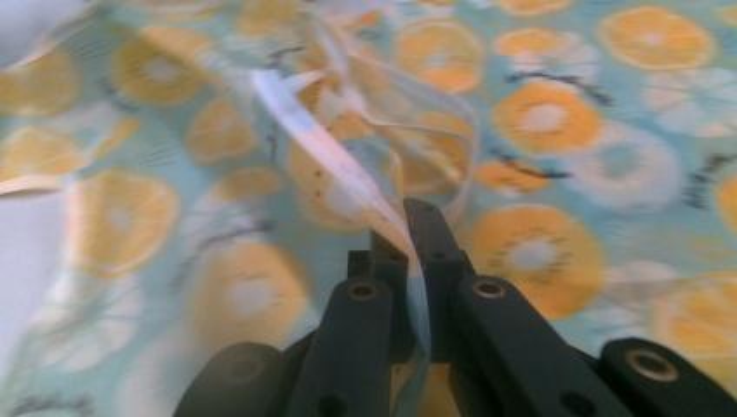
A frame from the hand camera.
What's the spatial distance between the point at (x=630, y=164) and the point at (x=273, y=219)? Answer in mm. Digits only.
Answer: 147
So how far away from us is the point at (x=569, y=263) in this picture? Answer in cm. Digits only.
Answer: 12.0
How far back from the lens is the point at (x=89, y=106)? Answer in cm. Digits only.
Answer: 19.9
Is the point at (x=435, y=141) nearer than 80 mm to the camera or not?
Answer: no
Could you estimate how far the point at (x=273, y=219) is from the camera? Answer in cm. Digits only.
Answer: 15.8
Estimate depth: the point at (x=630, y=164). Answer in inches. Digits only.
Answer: 6.0
